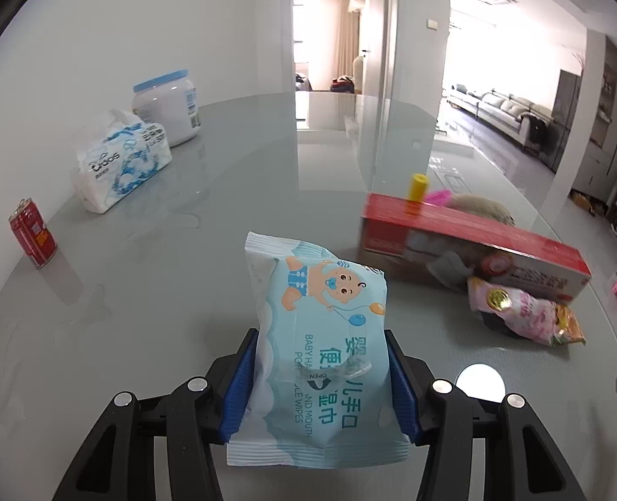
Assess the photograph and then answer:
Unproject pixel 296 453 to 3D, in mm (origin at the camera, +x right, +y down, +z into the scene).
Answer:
(-5, 72, 74)

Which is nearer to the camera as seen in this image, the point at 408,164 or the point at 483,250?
the point at 483,250

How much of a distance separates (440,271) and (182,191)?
0.305 m

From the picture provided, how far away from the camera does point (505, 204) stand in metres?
0.289

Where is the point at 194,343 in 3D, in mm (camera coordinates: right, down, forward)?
(-77, 61, 157)

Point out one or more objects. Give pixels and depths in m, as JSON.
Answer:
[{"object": "wipes pack", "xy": [320, 346], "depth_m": 0.090}]

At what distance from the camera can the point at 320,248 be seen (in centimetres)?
12.8

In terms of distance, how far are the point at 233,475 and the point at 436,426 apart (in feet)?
0.361

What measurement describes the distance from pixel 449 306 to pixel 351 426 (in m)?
0.132

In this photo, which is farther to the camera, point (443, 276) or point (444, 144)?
point (444, 144)

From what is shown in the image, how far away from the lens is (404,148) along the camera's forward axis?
410mm

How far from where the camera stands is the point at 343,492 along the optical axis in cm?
9.0

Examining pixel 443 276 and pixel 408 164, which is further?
pixel 408 164

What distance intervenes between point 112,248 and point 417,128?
0.616 metres

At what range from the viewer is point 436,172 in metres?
0.341

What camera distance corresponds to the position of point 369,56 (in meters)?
2.099

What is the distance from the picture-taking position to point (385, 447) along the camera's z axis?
7.6cm

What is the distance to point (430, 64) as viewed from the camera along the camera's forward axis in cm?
151.8
